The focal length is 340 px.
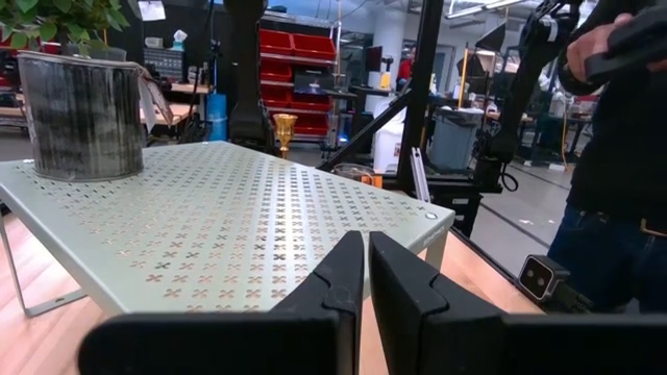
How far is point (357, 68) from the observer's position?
4594 mm

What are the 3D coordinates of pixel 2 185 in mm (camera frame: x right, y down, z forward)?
(-229, -3, 230)

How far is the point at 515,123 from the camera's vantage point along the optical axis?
30.77 inches

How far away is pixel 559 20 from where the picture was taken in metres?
0.62

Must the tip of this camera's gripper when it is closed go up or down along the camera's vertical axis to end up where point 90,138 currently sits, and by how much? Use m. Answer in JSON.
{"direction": "up", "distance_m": 0.059}

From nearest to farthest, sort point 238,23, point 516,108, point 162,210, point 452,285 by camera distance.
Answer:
1. point 452,285
2. point 162,210
3. point 238,23
4. point 516,108

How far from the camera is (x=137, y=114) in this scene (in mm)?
287

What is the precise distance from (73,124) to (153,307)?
0.20 m

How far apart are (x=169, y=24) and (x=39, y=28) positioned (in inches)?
195.20

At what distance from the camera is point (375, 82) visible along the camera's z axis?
3.54 meters

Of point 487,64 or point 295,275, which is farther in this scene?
point 487,64

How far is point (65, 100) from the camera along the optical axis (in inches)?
9.58

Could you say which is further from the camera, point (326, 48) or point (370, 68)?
point (326, 48)

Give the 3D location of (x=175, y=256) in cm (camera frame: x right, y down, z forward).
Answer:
(-8.3, 3.4, 17.3)

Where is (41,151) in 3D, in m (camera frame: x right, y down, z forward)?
(-0.226, -0.030, 0.255)

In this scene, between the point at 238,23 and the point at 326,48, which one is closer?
the point at 238,23

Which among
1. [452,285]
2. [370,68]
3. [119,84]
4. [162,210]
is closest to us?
[452,285]

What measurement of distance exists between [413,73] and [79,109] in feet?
2.10

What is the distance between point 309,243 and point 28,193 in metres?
0.19

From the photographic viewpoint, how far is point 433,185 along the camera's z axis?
86.8cm

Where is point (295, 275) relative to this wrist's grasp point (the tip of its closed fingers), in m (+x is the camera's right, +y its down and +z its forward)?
(-0.030, 0.023, 0.056)

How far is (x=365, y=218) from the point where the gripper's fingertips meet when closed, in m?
0.13

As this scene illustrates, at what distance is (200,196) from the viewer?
25.2 centimetres

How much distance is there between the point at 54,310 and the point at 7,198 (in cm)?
17.2

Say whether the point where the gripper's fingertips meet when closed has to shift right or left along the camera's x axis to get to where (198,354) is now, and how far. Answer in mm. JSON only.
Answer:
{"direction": "left", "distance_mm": 25}

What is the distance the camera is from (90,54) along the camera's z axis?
0.55m
